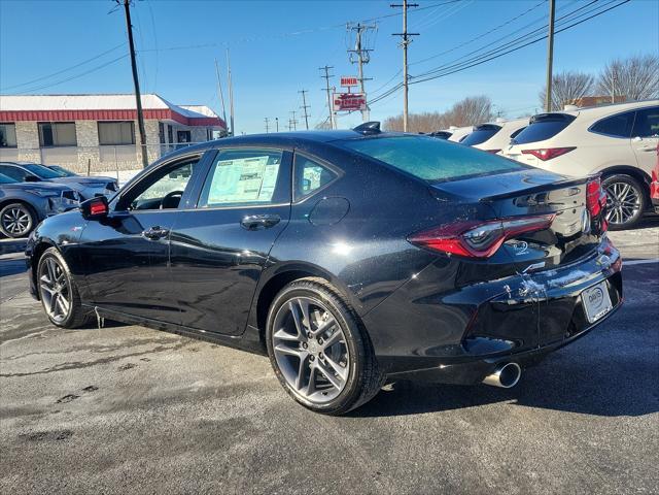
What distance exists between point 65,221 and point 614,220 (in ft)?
24.4

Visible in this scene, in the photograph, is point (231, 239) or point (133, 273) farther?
point (133, 273)

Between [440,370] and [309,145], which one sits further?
[309,145]

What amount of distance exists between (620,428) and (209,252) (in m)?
2.43

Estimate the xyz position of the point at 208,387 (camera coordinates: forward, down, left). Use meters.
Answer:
(3.48, 0.88, 0.76)

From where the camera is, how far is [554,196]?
277 centimetres

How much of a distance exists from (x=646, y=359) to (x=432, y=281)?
75.6 inches

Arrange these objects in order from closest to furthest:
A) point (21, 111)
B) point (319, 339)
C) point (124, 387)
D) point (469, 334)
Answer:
point (469, 334)
point (319, 339)
point (124, 387)
point (21, 111)

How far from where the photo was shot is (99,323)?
4730 millimetres

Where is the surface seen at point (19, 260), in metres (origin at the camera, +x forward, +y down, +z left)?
(8.70, 0.20, 4.89)

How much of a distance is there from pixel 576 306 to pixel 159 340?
10.2 ft

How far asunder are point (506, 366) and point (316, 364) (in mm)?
1003

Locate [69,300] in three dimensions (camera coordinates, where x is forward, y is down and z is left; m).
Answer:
(4.64, 0.45, 2.19)

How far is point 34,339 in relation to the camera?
4.63 meters

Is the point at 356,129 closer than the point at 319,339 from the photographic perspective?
No

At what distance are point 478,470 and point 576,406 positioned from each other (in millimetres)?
853

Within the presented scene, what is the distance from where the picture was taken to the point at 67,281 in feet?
15.1

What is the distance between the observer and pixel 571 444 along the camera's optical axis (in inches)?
102

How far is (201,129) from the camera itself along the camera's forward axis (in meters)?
47.5

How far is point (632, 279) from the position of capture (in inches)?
214

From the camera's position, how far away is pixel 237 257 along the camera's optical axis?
324 centimetres

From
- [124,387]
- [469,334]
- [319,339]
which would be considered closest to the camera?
[469,334]

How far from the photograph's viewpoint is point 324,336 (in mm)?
2973
